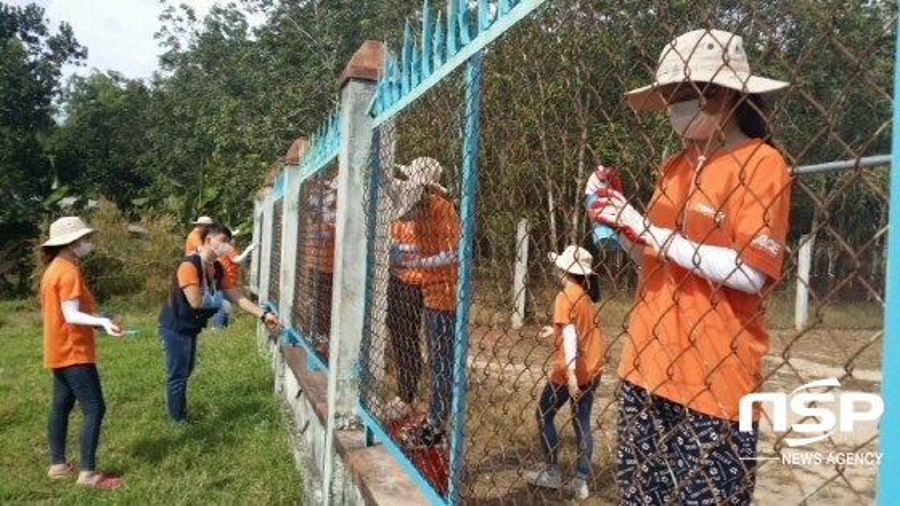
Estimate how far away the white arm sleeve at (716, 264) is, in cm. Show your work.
Edge pixels: (668, 246), (766, 280)
Actual size ≈ 19.6 cm
Size in the image = √((766 − 668)² + (280 − 246)²) = 104 px
Focal length ≈ 790 px
Distance = focal length × actual size / size in the image = 790 × 19.6 / 104 = 148.9 cm
